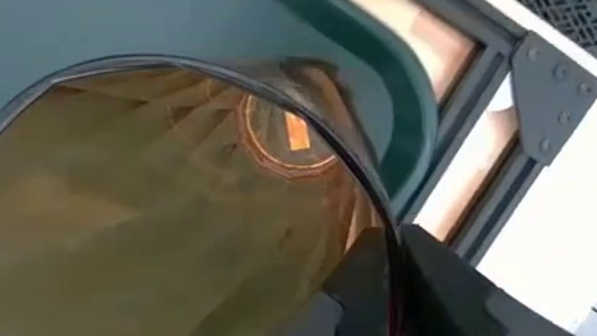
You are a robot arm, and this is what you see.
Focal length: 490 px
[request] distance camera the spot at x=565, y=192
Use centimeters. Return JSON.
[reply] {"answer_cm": 25.2}
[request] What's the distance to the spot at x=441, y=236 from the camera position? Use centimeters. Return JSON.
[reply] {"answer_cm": 26.5}
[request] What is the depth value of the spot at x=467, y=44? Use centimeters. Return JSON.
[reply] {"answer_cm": 24.8}
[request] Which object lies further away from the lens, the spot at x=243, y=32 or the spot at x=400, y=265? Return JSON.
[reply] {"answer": "spot at x=243, y=32"}
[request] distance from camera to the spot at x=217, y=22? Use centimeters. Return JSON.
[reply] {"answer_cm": 25.0}
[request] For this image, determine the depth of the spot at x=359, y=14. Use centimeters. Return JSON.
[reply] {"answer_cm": 23.1}
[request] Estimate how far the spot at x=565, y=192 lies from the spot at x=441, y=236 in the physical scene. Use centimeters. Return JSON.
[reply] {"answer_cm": 7.0}
